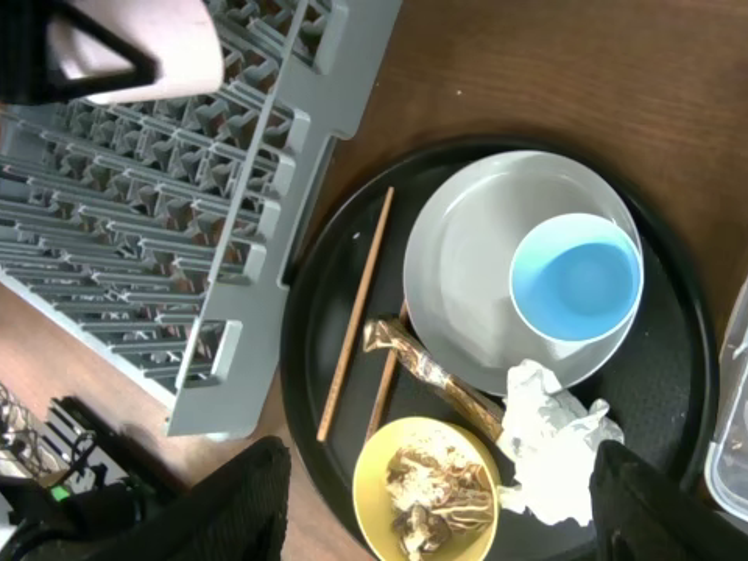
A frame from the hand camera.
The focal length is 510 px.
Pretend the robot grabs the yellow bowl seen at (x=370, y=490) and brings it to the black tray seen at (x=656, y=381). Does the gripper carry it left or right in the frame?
Right.

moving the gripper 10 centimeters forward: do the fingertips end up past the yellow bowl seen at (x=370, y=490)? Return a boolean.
False

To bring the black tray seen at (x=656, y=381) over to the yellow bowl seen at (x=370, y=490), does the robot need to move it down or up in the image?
Down.

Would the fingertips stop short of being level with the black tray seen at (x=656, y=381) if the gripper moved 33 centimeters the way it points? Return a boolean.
False

